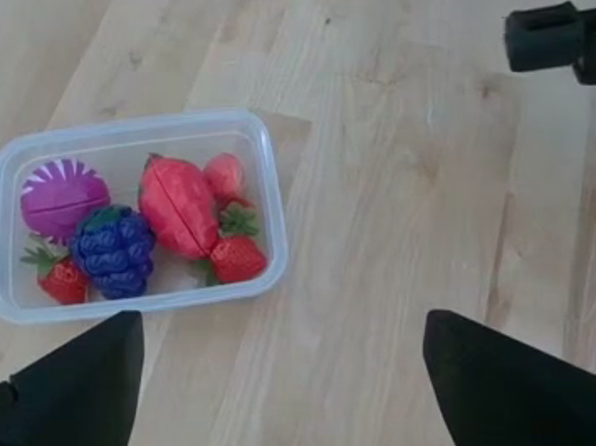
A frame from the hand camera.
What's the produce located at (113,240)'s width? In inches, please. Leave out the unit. 1.8
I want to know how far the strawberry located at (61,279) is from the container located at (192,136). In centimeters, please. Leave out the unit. 12.2
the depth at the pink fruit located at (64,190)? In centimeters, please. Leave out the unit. 33.4
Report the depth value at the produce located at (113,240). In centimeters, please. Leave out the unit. 31.0
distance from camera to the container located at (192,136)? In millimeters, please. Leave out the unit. 353
